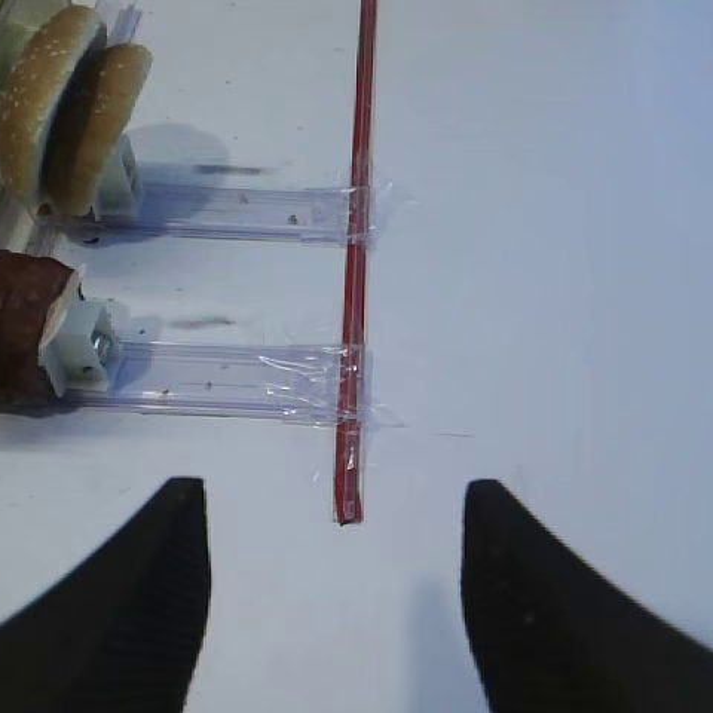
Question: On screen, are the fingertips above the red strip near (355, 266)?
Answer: no

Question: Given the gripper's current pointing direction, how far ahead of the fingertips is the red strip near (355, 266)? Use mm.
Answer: ~266 millimeters

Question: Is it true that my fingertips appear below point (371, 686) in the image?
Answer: no

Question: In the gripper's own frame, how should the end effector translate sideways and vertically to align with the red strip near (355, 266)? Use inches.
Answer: 0.5 inches to the right, 1.3 inches down

